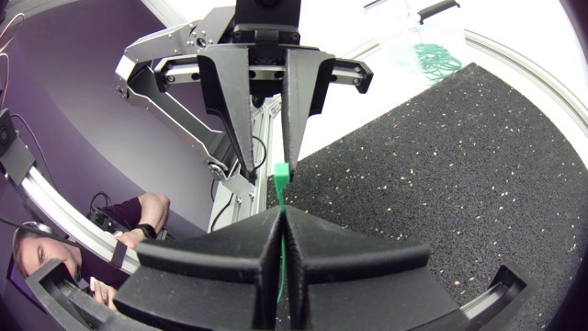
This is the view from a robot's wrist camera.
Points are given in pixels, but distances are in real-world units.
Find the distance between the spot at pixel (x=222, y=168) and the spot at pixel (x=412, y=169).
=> 36.0 cm.
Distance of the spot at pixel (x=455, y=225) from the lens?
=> 18.8 cm.
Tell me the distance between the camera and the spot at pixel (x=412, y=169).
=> 28.2 cm.
